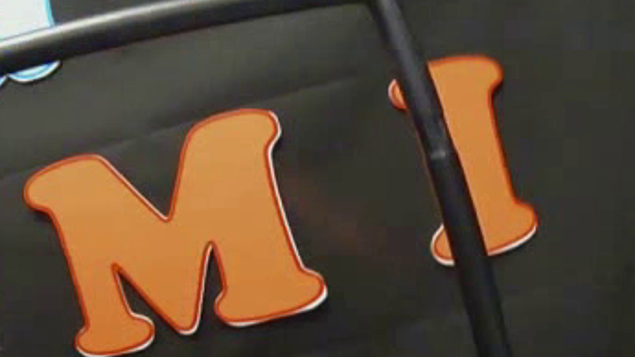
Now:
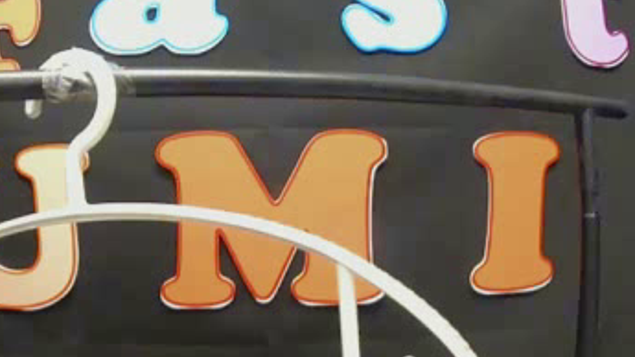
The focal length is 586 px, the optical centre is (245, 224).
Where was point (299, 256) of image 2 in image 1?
[211, 273]
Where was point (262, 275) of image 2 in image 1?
[177, 303]
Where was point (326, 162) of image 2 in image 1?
[211, 157]
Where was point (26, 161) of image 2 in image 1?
out of view
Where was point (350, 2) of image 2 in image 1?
out of view
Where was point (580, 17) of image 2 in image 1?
out of view
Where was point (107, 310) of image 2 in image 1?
out of view
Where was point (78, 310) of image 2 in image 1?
out of view
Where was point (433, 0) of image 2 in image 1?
out of view
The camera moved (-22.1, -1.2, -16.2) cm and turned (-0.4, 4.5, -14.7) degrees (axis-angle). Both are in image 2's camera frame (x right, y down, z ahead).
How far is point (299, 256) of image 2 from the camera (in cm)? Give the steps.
In image 1: (211, 273)
Lens distortion: small
With the camera's turn undone = (211, 273) rotated by (0.4, -4.5, 14.7) degrees = (154, 253)
Shift in x = 154 - 299 = -145 px
Pixels from centre = 154 - 245 = -91 px
Depth = (focal length * move right - pixels from centre * move ahead) / shift = (586 * (-22.1) - (-91) * (-16.2)) / (-145) = (-12950.6 - 1474.2) / (-145) = -14424.8 / (-145) = 99.5 cm
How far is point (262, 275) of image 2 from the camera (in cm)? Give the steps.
In image 1: (177, 303)
Lens distortion: too large to triangulate
Depth by eye: about 99.8 cm
